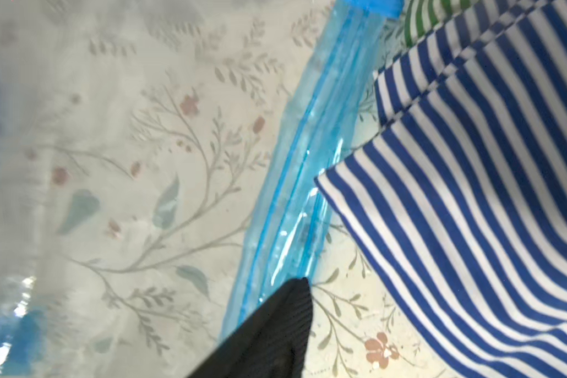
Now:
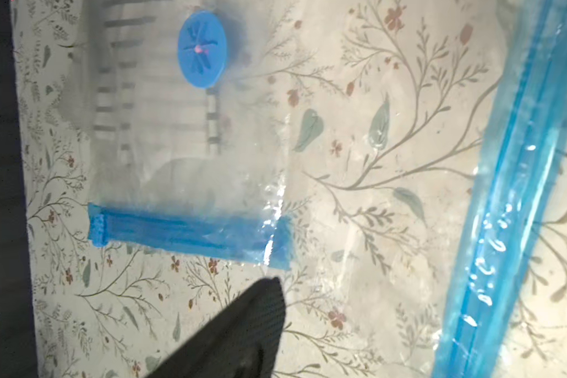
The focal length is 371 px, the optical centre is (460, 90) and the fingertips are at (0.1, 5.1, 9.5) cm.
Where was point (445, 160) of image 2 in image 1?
[232, 236]
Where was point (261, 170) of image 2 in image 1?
[3, 259]
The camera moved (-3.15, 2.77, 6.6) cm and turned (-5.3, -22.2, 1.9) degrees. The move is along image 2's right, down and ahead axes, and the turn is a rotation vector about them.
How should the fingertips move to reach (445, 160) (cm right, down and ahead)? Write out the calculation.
In image 1: (232, 236)
Lens distortion: small
With the camera's turn undone = (232, 236) rotated by (5.3, 22.2, -1.9) degrees = (406, 185)
Shift in x = 406 - 445 = -39 px
Pixels from centre = 406 - 460 = -54 px
Depth = (focal length * move right - pixels from centre * move ahead) / shift = (371 * (-3.15) - (-54) * 6.6) / (-39) = (-1168.65 - (-356.4)) / (-39) = -812.25 / (-39) = 20.8 cm
Right of the camera ≈ -0.9 cm
Down from the camera ≈ 3.7 cm
From the fingertips = (right, down, depth) - fingertips = (-0.9, 3.7, 20.8) - (0.1, 5.1, 9.5) = (-1.0, -1.4, 11.3) cm
Between the fingers? no
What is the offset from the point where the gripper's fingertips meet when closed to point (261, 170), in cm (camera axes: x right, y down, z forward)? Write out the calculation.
In image 1: (3, 259)
Lens distortion: small, but non-square pixels can throw off triangulation
Depth ≈ 26.9 cm
Right of the camera ≈ -14.4 cm
Down from the camera ≈ 5.4 cm
From the fingertips = (right, down, depth) - fingertips = (-14.4, 5.4, 26.9) - (0.1, 5.1, 9.5) = (-14.5, 0.3, 17.4) cm
Between the fingers? no
